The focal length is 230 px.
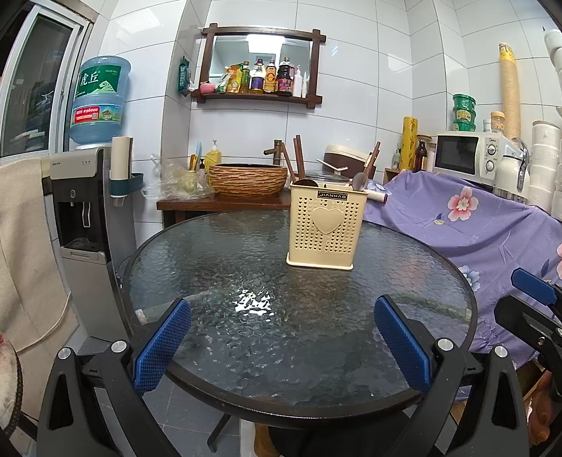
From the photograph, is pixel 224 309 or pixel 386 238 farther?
pixel 386 238

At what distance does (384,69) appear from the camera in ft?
3.898

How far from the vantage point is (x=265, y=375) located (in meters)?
0.201

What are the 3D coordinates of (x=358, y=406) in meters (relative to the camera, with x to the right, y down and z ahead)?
(0.073, 0.167, 0.158)

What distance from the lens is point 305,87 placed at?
46.43 inches

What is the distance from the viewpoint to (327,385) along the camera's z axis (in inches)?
7.49

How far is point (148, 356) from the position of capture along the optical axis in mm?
66

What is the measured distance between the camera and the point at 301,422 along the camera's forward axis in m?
0.148

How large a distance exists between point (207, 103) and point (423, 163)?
132.6 centimetres

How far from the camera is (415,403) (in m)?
0.158

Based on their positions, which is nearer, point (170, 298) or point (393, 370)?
point (393, 370)

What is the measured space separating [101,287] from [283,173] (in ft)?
3.266

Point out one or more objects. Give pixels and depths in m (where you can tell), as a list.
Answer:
- round glass table [217, 264]
- woven basin [246, 177]: 0.939 m
- microwave [466, 154]: 0.788 m
- cream perforated utensil holder [326, 227]: 0.413 m
- water dispenser [82, 220]

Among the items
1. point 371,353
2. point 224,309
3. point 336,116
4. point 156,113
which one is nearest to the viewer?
point 371,353

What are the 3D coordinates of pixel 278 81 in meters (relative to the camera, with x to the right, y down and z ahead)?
(-0.017, -0.830, 1.100)

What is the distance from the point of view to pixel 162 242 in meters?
0.504

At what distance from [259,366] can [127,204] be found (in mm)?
993

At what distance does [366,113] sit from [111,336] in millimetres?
1990
